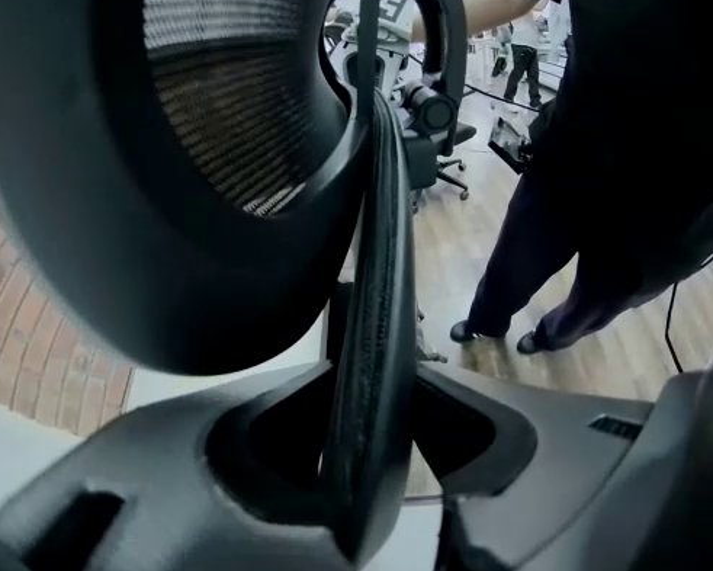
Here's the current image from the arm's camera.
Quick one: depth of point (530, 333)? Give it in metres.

0.816 m.

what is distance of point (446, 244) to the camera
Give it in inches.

49.2 in.

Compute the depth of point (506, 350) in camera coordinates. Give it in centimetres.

86.9 cm.

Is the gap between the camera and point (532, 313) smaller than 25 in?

No.

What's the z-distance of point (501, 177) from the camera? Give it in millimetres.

1379 mm.

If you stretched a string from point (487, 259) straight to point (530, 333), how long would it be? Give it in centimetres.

48.3 cm.

